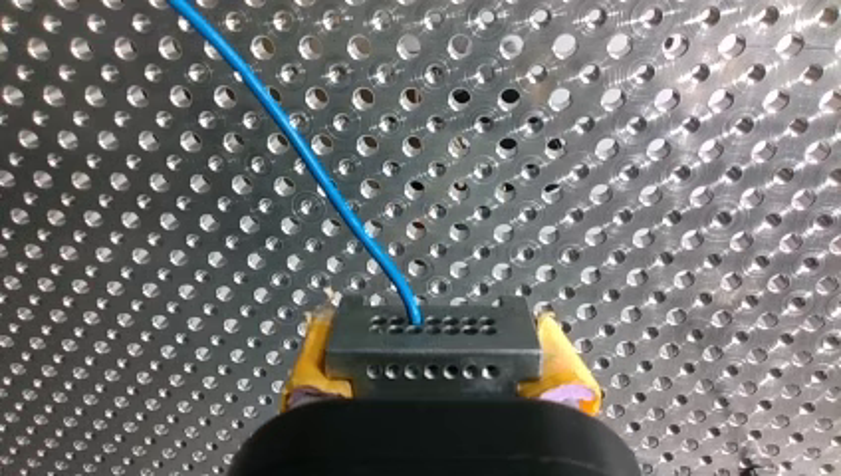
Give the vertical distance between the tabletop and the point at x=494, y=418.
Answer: 18.1 cm
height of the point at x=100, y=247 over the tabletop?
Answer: 0.0 cm
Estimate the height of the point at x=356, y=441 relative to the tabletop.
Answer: 18.8 cm
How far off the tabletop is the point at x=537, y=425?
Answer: 18.2 cm
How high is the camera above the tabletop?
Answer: 24.4 cm
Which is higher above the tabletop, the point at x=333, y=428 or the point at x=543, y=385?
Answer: the point at x=333, y=428
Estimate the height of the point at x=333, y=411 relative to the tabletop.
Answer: 18.3 cm
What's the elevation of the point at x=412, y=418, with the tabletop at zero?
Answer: 18.3 cm
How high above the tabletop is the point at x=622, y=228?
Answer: 0.0 cm
